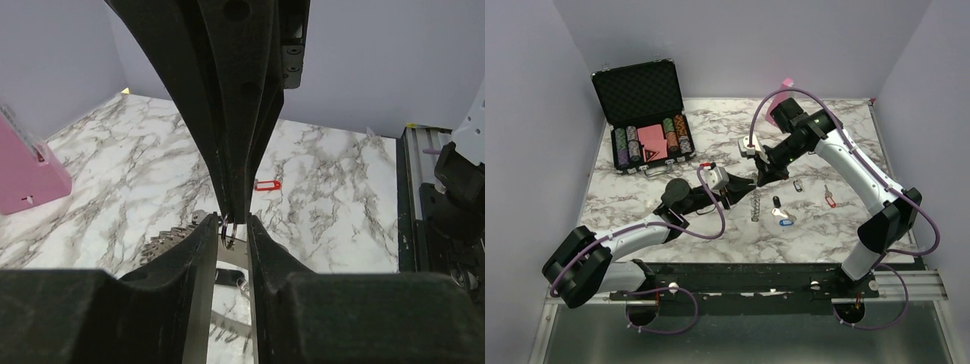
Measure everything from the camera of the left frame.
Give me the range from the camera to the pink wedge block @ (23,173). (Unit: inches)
~17.9 inches.
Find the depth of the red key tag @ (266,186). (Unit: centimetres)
~51.9 centimetres.
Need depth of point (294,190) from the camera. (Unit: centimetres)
~51.1 centimetres.
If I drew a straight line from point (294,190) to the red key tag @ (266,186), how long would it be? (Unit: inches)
~1.8 inches.
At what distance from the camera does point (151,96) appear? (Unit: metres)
~0.850 metres.
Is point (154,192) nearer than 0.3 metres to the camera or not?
No.
